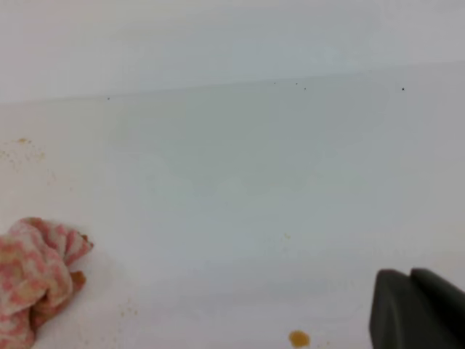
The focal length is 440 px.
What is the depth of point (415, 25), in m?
0.582
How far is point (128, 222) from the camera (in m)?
0.353
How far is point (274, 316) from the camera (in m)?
0.289
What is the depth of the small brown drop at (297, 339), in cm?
27.2
